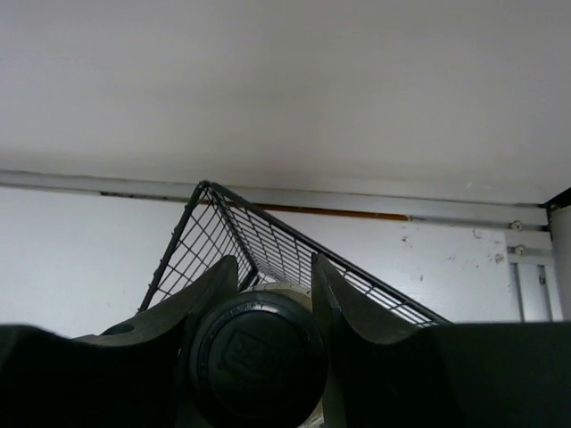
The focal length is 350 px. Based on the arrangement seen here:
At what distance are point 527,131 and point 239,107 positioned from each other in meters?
0.241

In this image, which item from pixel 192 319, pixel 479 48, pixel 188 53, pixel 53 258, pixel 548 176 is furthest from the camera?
pixel 53 258

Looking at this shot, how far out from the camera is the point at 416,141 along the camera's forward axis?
317 mm

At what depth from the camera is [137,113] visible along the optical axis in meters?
0.314

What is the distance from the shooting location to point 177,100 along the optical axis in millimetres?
292

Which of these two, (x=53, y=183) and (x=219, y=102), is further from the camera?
(x=53, y=183)

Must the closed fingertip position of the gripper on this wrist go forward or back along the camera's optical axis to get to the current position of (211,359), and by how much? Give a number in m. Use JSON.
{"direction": "back", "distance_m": 0.068}

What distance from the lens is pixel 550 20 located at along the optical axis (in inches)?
7.78

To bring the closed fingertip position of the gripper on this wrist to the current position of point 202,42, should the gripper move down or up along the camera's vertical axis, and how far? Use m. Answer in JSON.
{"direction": "up", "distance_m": 0.135}

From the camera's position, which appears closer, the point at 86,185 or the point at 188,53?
the point at 188,53

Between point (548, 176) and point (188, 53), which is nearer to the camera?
point (188, 53)

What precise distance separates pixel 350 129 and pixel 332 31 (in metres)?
0.104

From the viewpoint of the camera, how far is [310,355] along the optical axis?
0.280 feet

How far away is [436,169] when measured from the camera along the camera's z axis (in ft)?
1.181

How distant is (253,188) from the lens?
1.406 feet

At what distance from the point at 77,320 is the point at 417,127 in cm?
39.1

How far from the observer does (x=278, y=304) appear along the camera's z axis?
3.50 inches

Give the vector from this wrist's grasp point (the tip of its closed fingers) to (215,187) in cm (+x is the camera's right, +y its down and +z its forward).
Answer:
(-3.0, -3.4, 2.6)

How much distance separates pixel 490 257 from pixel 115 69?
0.408 m

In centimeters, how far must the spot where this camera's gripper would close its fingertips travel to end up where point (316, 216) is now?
26.2

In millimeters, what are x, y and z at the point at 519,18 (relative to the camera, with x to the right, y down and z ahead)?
(132, -113, 198)

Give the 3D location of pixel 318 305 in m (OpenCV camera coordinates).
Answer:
(0.010, 0.030, 0.118)

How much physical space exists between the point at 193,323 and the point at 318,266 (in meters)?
0.057

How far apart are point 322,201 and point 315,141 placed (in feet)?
0.342

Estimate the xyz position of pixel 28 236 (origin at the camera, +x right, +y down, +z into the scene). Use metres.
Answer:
(-0.304, 0.024, 0.410)

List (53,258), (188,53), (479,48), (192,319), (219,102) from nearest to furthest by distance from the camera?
(192,319) → (479,48) → (188,53) → (219,102) → (53,258)

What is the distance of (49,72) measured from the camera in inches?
10.81
